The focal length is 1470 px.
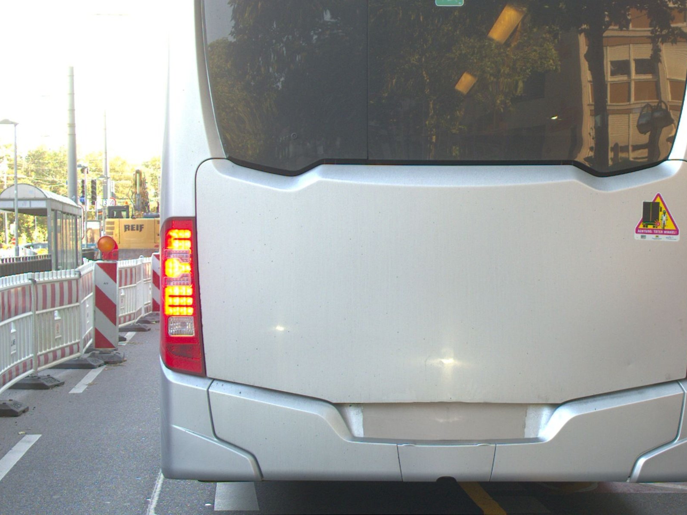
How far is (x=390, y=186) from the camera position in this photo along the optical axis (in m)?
6.27

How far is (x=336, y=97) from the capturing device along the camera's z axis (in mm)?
6301

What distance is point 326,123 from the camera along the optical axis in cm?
626

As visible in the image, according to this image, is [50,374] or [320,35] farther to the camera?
[50,374]

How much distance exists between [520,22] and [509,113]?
388 mm

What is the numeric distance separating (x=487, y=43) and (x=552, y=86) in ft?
1.11

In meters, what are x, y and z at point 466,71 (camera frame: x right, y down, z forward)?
(0.53, -0.79, 6.26)

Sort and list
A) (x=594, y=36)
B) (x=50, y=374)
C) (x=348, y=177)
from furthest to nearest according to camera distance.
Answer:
(x=50, y=374), (x=348, y=177), (x=594, y=36)

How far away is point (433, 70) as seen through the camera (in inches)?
245

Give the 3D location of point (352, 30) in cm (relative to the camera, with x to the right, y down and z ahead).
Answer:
(4, -96, 626)

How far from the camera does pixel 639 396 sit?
6.27 m

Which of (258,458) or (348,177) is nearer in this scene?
(258,458)

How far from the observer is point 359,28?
6.22 meters

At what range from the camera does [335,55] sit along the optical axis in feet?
20.5

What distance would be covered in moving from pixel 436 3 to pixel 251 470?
6.97 feet

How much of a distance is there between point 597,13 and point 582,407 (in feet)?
5.47

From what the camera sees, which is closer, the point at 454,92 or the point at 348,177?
the point at 454,92

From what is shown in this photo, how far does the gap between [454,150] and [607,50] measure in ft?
2.53

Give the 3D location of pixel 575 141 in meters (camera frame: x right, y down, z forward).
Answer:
(0.99, -0.49, 6.27)

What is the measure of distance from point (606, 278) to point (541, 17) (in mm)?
1150

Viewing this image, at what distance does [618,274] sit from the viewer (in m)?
6.29

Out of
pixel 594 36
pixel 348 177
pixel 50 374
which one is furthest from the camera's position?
pixel 50 374

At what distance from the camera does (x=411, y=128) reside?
6.26 m
